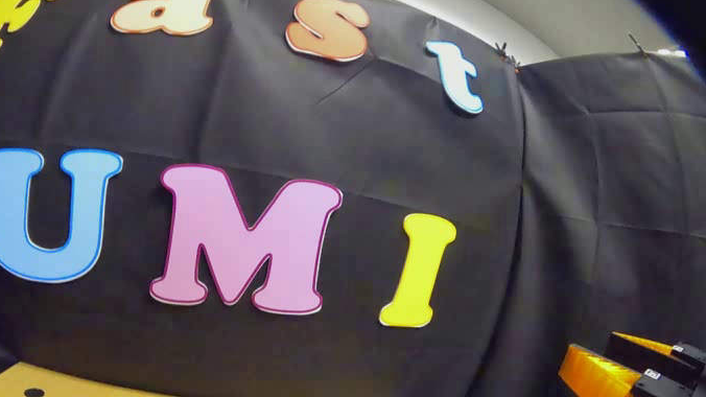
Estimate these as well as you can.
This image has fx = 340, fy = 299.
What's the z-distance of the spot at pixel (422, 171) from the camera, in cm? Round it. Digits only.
80
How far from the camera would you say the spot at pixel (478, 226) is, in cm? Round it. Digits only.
84
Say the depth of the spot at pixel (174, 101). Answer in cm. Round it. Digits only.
60
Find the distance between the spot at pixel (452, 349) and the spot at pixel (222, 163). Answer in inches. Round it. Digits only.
30
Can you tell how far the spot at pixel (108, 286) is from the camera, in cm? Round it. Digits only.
52
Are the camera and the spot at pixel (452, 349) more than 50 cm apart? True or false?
true
